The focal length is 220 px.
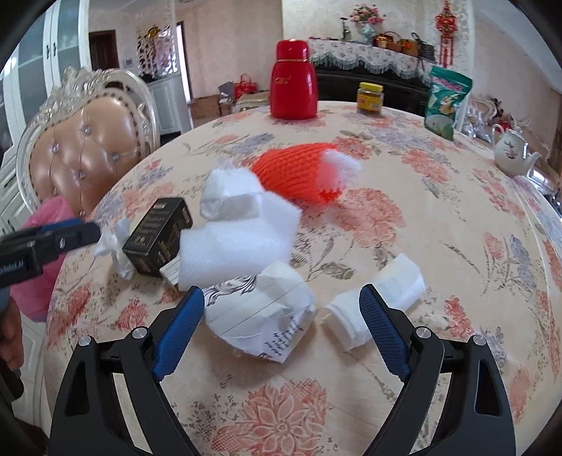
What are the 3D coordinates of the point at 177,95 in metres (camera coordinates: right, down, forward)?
(-1.501, -1.955, 2.375)

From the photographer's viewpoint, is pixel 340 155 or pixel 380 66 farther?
pixel 380 66

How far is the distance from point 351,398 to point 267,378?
0.205 ft

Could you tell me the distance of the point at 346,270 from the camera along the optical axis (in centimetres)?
19.6

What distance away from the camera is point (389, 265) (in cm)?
17.1

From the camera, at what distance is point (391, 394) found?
0.362 ft

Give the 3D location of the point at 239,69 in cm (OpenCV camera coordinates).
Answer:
(-75.4, -286.5, 296.9)

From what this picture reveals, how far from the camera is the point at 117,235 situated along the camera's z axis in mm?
176

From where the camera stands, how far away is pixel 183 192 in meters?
0.299

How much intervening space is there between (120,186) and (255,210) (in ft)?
1.110

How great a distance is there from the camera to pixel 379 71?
165.7cm

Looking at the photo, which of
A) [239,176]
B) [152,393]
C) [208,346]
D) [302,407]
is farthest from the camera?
[239,176]

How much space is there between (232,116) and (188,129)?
2.989 meters

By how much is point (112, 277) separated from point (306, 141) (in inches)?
16.08

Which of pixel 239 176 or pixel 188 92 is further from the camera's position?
pixel 188 92

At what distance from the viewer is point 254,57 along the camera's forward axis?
9.217 feet

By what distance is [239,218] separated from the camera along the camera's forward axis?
0.183 meters
